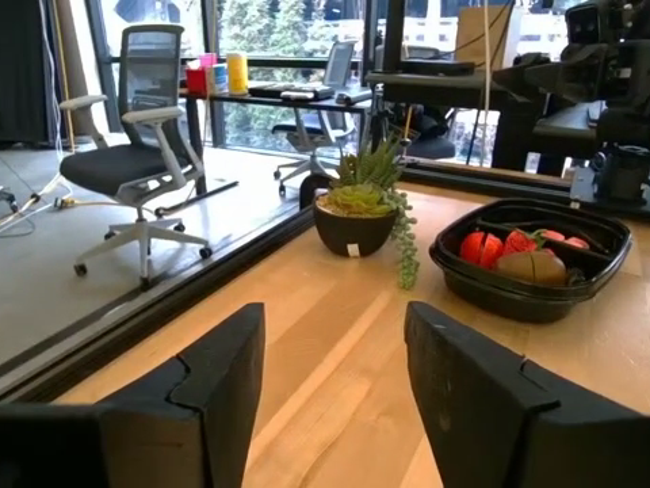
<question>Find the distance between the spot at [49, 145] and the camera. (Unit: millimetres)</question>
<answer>3657</answer>
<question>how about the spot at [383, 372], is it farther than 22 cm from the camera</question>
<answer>yes</answer>
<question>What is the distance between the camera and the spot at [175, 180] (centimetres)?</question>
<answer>193.7</answer>
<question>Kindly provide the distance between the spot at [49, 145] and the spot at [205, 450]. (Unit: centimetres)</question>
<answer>440.6</answer>
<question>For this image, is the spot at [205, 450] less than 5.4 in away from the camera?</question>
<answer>yes</answer>
